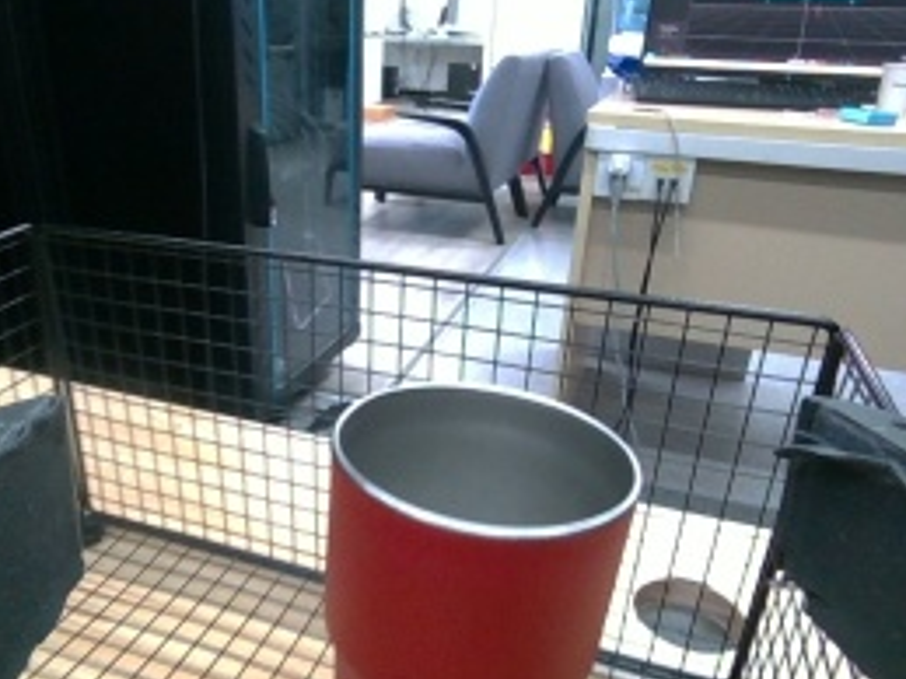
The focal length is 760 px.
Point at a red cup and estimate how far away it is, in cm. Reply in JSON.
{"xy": [477, 603], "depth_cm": 18.1}
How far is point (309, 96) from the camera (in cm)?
173.5
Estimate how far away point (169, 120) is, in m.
1.301
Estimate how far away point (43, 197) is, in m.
1.391
